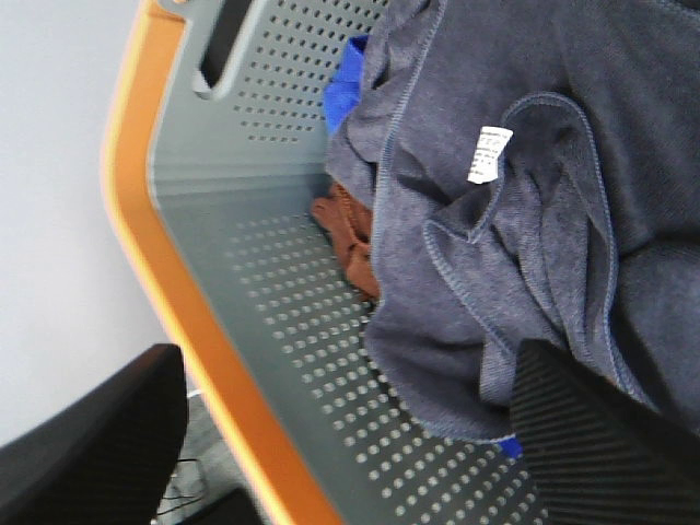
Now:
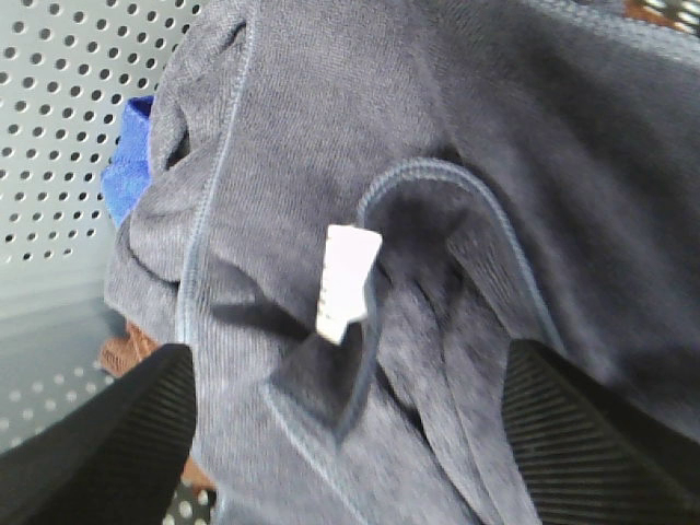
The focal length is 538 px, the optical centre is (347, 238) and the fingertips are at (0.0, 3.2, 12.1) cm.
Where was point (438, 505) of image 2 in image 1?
[521, 307]
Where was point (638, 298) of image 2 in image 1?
[671, 190]
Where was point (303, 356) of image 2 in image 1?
[451, 208]
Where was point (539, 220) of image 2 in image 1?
[616, 136]
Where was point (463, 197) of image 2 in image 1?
[569, 118]
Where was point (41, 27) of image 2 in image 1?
out of view
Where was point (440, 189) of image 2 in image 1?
[555, 112]
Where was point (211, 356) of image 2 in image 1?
[394, 204]
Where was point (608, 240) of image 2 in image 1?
[658, 152]
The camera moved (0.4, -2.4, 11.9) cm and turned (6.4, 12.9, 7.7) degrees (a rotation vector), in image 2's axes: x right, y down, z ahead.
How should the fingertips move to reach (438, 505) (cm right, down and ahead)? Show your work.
Same point in image 1: (521, 307)
Lens distortion: small
Corrected for the turn = (521, 307) rotated by (-6.4, -12.9, -7.7) degrees = (408, 349)
Disparity in y = 349 - 505 = -156 px
Pixels from centre = 349 - 238 = 111 px
Depth = (focal length * move down - pixels from centre * move ahead) / disparity = (538 * (-2.4) - 111 * 11.9) / (-156) = (-1291.2 - 1320.9) / (-156) = -2612.1 / (-156) = 16.7 cm
Right of the camera = (x - centre x) * depth / focal length = (438 - 347) * 16.7 / 538 = 2.8 cm
Down from the camera = (y - centre y) * depth / focal length = (505 - 238) * 16.7 / 538 = 8.3 cm
From the fingertips = (right, down, depth) - fingertips = (2.8, 8.3, 16.7) - (0.0, 3.2, 12.1) = (2.8, 5.1, 4.6) cm
Is that point where the fingertips would close? no
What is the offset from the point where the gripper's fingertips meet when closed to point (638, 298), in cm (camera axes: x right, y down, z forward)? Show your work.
Same point in image 1: (671, 190)
Lens distortion: small
Corrected for the turn = (671, 190) rotated by (-6.4, -12.9, -7.7) degrees = (518, 221)
Disparity in x = 518 - 638 = -120 px
Pixels from centre = 518 - 347 = 171 px
Depth = (focal length * move right - pixels from centre * move ahead) / disparity = (538 * 0.4 - 171 * 11.9) / (-120) = (215.2 - 2034.9) / (-120) = -1819.7 / (-120) = 15.2 cm
Right of the camera = (x - centre x) * depth / focal length = (638 - 347) * 15.2 / 538 = 8.2 cm
Down from the camera = (y - centre y) * depth / focal length = (298 - 238) * 15.2 / 538 = 1.7 cm
From the fingertips = (right, down, depth) - fingertips = (8.2, 1.7, 15.2) - (0.0, 3.2, 12.1) = (8.2, -1.5, 3.1) cm
Is that point where the fingertips would close? no
